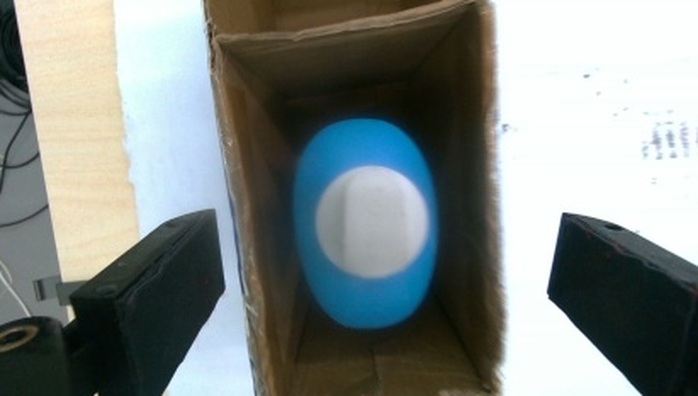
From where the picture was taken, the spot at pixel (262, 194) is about 167 millimetres away.
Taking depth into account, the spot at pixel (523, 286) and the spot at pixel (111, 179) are 358 millimetres apart.
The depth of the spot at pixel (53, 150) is 307 millimetres.
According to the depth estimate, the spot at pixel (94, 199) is 311 millimetres from the camera.
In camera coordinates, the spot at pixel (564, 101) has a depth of 294 millimetres.
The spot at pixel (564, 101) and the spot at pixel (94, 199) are 399 millimetres apart.
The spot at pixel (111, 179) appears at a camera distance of 310 millimetres.
